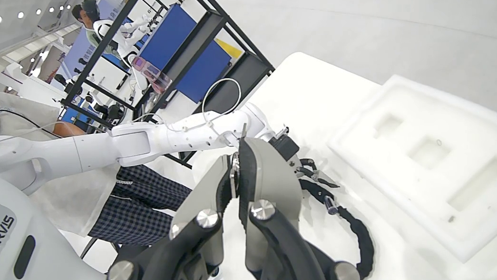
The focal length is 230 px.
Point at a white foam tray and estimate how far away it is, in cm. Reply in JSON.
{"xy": [463, 168], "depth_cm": 32.8}
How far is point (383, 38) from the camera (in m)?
1.315
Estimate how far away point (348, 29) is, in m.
1.546
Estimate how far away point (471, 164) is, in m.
0.323
